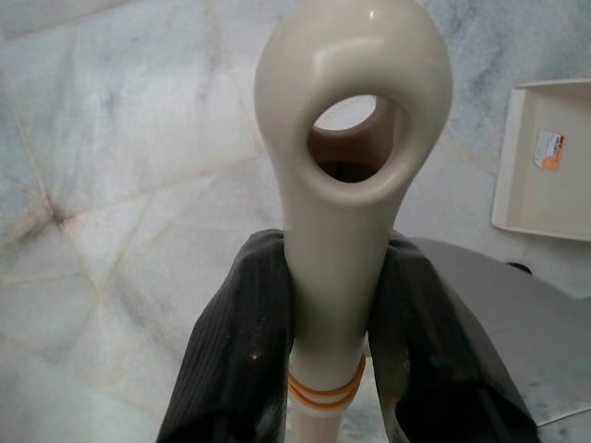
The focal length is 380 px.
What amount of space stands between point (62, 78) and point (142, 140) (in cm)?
16.7

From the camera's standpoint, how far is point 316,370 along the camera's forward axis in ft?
0.32

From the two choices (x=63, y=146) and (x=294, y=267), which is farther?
(x=63, y=146)

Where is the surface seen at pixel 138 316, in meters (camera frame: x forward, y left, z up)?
(0.652, 0.280, -0.162)

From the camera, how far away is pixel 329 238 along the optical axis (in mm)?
67

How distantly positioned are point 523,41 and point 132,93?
0.68 m

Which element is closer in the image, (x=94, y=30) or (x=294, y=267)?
(x=294, y=267)

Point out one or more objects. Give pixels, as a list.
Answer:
- broom handle [346, 185]

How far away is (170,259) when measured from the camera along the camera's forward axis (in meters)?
0.65

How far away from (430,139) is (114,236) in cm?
67.9

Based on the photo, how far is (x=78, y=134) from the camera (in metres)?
0.63

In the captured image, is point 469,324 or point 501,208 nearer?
point 469,324

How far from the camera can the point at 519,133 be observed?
0.64m

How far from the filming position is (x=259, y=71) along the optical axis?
0.207 feet

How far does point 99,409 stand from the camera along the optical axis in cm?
65.4

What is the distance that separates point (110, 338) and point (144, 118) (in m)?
0.38

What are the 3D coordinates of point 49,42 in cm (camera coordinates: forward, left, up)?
(62.3, 41.9, 30.1)

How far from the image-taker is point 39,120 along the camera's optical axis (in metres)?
0.63
